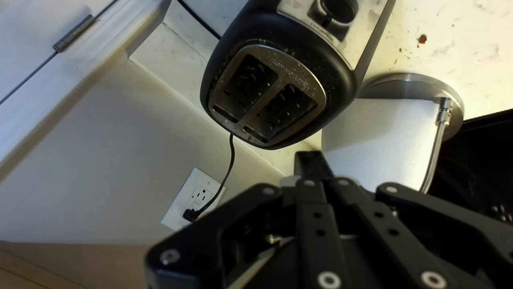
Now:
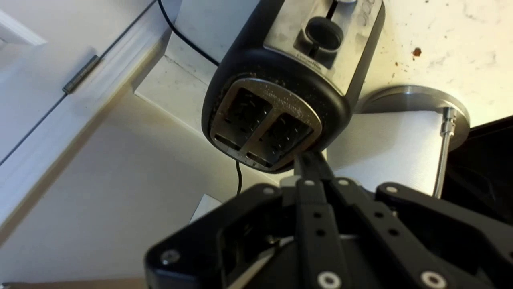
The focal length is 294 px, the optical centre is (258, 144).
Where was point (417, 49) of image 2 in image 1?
[423, 36]
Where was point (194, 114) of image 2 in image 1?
[190, 86]
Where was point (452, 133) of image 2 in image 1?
[447, 123]
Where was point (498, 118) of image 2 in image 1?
[491, 113]
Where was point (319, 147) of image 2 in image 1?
[320, 123]
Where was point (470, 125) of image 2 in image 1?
[464, 117]
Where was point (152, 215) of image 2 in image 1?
[140, 185]
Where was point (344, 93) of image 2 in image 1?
[353, 67]
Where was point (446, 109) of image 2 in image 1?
[443, 99]
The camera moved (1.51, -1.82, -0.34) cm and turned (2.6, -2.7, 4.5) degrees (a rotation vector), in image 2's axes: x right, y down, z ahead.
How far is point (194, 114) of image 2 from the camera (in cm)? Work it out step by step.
Same point in image 1: (190, 86)
Lens distortion: small
Corrected for the turn = (190, 86) rotated by (-2.6, 2.7, -4.5) degrees = (201, 105)
Disparity in y = 105 - 114 = -9 px, too small to triangulate
Estimated depth ≈ 62.1 cm
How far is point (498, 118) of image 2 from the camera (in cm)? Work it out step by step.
Same point in image 1: (491, 113)
Lens distortion: small
Corrected for the turn = (491, 113) rotated by (-2.6, 2.7, -4.5) degrees = (510, 106)
Disparity in x = 510 - 498 = 12 px
Pixels from centre = 510 - 258 = 252 px
Depth = (focal length * move right - pixels from centre * move ahead) / disparity = (294 * 1.51 - 252 * (-0.34)) / 12 = (443.94 - (-85.68)) / 12 = 529.62 / 12 = 44.1 cm
